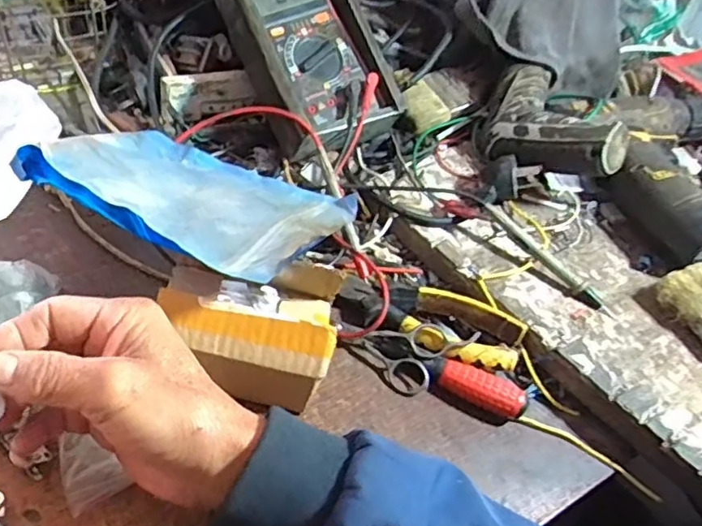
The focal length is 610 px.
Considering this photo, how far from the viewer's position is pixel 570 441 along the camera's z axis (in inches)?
17.29

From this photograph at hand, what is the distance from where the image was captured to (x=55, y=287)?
39.1cm

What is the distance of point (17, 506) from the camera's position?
0.304 metres

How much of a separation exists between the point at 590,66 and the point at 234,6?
15.55 inches

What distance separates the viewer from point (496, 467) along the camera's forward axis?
0.409m

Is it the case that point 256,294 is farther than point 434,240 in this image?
No

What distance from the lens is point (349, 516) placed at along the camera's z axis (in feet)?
0.854

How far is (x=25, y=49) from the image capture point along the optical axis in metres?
0.582

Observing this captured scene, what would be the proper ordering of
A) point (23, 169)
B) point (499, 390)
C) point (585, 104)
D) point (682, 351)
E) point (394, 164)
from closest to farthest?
point (23, 169) → point (499, 390) → point (682, 351) → point (394, 164) → point (585, 104)

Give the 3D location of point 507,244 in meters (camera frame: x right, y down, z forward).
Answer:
(0.125, -0.013, 0.528)

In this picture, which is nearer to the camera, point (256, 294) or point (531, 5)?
point (256, 294)

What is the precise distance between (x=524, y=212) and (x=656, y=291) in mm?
122

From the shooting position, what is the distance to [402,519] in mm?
269

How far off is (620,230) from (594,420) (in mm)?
200

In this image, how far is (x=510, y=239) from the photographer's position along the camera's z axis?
1.728ft

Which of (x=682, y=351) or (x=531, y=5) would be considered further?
(x=531, y=5)

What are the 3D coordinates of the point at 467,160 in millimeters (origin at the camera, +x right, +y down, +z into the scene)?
(107, -96, 621)

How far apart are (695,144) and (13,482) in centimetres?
77.8

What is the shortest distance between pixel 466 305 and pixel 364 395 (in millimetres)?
107

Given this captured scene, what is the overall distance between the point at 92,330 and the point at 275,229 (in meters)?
0.136

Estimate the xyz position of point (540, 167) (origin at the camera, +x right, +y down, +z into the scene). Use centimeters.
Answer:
(15.8, -7.8, 56.3)

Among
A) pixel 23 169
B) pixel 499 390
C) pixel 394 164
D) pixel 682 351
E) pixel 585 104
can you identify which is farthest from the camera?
pixel 585 104

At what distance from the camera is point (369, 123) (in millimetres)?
572
